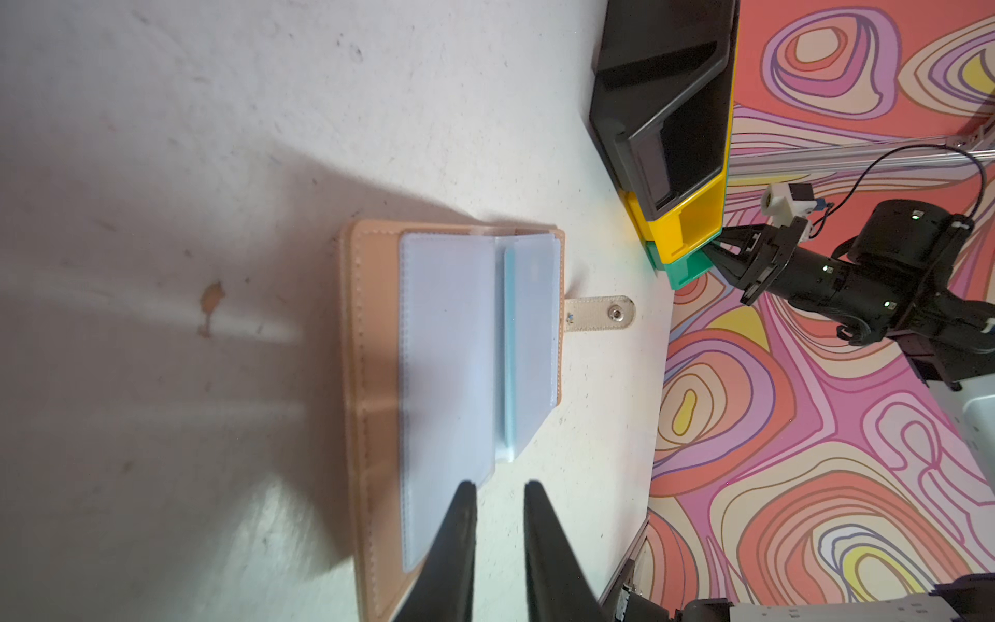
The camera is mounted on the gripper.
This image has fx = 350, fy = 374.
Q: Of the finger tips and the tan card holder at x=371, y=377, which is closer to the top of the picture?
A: The tan card holder at x=371, y=377
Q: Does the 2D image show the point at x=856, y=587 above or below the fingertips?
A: Below
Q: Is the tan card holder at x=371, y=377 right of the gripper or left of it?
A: Left
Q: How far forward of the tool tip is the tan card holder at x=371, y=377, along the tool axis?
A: About 1.1 cm
